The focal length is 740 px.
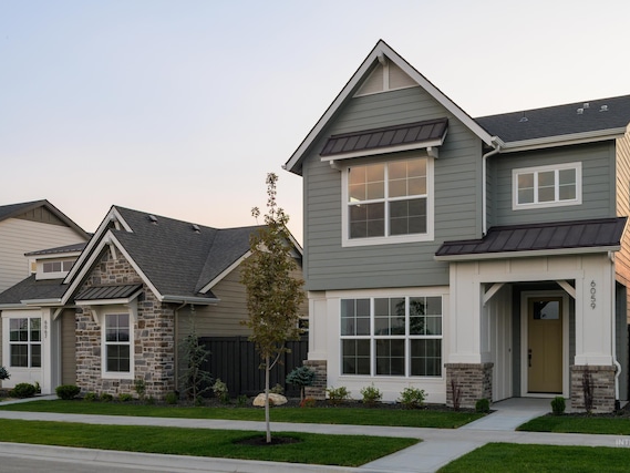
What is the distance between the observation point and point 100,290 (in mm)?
21582

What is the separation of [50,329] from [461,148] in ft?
47.5

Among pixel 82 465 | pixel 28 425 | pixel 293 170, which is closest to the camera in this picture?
pixel 82 465

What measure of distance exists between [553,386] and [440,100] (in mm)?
7466

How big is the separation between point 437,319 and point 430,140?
4.16 m

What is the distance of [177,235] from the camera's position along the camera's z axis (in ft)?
80.3

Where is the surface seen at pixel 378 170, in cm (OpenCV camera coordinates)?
(155, -164, 1828)

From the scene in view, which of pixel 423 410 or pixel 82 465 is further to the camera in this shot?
pixel 423 410

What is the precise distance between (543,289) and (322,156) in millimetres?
6333

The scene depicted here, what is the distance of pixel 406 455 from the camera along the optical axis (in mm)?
11232

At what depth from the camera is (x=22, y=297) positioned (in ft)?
80.9

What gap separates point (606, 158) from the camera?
16.3 m

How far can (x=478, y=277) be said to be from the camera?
16.5 meters

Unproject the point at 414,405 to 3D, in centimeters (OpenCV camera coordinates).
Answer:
(224, 382, 1671)

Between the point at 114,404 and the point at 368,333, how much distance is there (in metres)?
7.24

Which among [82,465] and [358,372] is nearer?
[82,465]

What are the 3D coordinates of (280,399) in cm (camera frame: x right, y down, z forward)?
(-86, 410, 1876)

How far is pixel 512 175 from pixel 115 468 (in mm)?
10898

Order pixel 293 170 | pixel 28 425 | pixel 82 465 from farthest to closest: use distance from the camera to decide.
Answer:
pixel 293 170, pixel 28 425, pixel 82 465

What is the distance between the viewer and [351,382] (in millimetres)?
18282

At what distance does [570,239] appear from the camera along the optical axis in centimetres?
1543

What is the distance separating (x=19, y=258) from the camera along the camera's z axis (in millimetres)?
30372
